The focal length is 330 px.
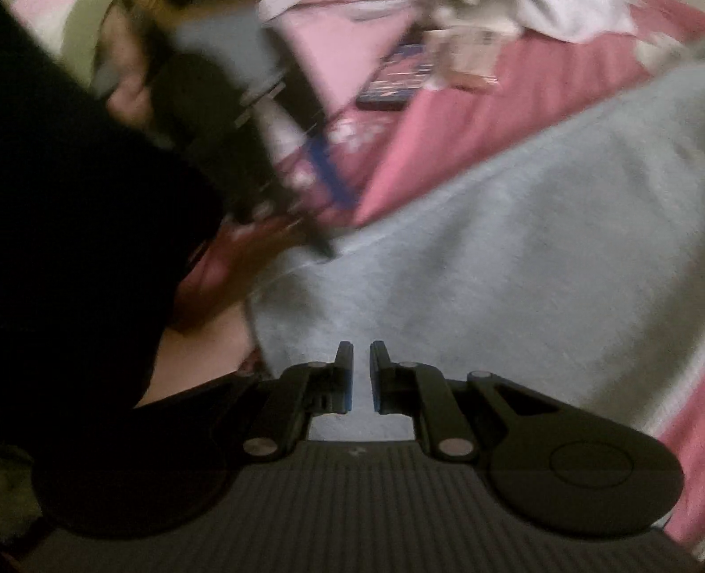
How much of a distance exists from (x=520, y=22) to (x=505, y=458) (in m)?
0.45

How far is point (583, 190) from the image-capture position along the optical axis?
7.14 inches

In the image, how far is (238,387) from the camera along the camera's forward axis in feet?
0.26

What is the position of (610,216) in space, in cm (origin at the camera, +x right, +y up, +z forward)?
(16.7, 4.4, 16.6)

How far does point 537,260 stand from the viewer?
0.18 meters

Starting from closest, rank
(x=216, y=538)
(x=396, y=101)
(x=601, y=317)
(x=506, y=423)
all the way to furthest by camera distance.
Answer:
(x=216, y=538), (x=506, y=423), (x=601, y=317), (x=396, y=101)

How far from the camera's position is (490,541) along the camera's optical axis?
0.114 ft

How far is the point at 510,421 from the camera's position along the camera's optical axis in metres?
0.06

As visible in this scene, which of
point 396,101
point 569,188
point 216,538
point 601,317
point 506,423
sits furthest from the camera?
point 396,101

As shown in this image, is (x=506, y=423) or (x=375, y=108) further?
(x=375, y=108)

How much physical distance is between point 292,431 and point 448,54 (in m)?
0.36

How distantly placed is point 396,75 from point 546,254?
0.889 feet

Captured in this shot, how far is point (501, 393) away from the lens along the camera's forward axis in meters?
0.08

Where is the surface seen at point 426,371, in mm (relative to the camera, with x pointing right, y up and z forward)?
(21, -25, 93)

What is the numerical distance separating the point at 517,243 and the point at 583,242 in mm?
45

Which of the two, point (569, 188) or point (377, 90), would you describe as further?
point (377, 90)

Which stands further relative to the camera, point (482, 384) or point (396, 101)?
point (396, 101)

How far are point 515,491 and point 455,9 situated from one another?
1.606 feet

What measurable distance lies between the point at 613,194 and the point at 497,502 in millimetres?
221

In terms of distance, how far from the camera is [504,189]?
0.676 ft

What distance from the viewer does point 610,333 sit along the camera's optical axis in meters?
0.15

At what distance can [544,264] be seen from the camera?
0.18m

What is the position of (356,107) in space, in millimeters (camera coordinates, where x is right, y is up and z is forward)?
(4, 194, 327)
